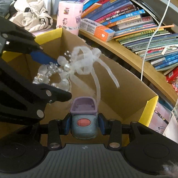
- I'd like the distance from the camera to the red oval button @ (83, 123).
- 11.4 cm
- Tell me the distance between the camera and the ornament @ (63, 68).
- 14.7 cm
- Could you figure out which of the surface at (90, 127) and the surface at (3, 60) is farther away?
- the surface at (90, 127)
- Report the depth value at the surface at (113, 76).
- 18.1 cm
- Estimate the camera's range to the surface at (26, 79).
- 7.6 cm
